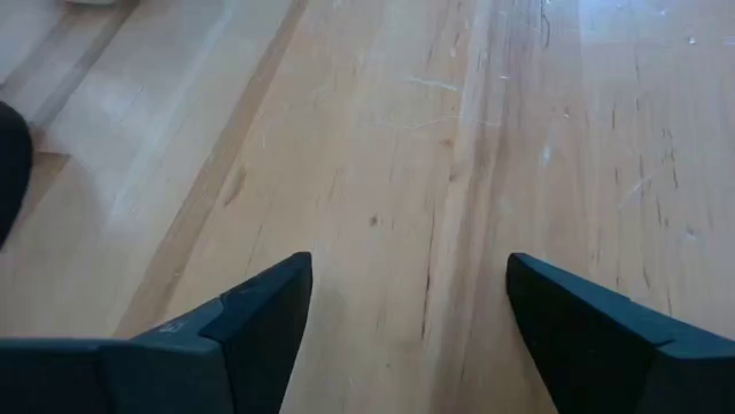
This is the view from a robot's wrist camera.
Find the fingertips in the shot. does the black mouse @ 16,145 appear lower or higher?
higher
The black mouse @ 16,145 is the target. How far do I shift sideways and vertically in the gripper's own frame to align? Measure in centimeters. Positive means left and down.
+17.3, -2.6
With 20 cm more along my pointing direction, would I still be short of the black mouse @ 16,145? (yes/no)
no
